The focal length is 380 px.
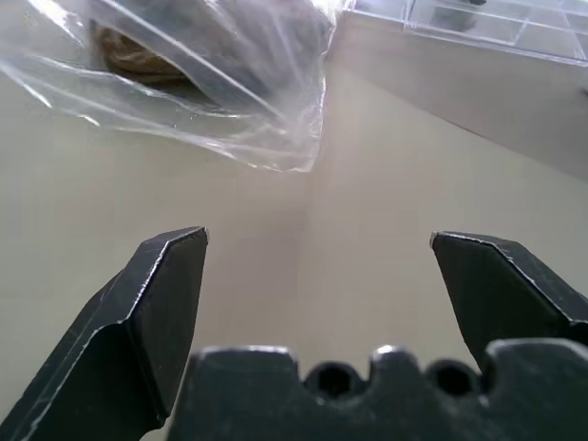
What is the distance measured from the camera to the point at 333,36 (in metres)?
0.33

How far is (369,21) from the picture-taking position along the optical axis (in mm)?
361

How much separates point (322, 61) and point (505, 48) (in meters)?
0.19

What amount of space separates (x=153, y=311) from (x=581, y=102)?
0.36 meters

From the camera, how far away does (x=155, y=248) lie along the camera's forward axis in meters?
0.07

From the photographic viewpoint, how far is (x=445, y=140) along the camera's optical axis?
249mm

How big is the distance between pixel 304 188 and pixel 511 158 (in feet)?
0.47

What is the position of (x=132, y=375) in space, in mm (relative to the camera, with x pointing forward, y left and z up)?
(61, 27, -26)

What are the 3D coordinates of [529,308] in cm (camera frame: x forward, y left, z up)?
(6.5, -4.1, -1.5)

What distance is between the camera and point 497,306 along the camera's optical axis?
2.90 inches

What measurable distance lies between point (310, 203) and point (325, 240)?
2.6 centimetres

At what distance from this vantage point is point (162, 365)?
0.07m

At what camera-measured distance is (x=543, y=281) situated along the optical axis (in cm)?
6.5

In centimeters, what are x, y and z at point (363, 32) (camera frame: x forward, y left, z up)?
(34.3, -6.4, 17.3)

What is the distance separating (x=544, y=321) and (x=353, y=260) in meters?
0.11

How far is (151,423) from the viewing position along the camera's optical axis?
67 millimetres

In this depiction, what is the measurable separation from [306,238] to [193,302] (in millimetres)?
98

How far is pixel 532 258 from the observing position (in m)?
0.07
